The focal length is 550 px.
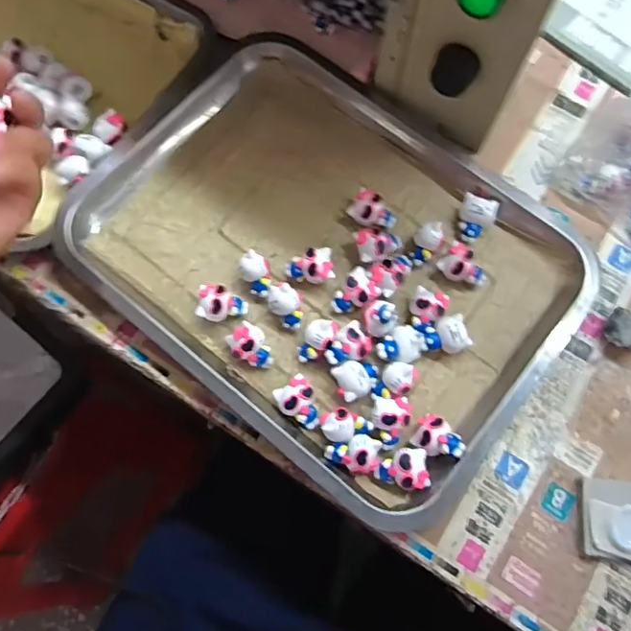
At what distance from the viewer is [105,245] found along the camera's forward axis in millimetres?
416

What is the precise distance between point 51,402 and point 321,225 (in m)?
0.339

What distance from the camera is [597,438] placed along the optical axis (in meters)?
0.391

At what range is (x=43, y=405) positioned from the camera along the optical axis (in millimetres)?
555

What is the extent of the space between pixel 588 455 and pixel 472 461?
0.287ft

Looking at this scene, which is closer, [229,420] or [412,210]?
[229,420]

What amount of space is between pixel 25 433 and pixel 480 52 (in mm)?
535

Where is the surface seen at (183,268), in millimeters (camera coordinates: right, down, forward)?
(-101, -36, 421)

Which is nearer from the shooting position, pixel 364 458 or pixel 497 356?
pixel 364 458

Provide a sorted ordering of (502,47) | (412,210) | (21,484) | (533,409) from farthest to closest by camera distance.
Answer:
(21,484)
(412,210)
(533,409)
(502,47)

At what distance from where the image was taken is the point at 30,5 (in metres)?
0.488

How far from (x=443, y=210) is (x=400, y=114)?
94mm

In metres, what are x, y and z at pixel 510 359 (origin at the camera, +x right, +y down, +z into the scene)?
(0.142, 0.032, 0.400)

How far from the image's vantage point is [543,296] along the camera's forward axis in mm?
414

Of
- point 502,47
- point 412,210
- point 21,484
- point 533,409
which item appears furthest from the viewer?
point 21,484

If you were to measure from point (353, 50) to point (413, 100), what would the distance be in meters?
0.072

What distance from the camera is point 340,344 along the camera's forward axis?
386mm

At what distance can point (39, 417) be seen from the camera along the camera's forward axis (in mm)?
558

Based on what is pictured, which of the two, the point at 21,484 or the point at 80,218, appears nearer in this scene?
the point at 80,218

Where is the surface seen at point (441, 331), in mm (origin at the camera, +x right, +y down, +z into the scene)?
(90, 11, 394)

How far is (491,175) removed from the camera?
1.454 ft

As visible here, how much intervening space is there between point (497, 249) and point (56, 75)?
38.4cm

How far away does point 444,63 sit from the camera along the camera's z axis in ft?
1.272
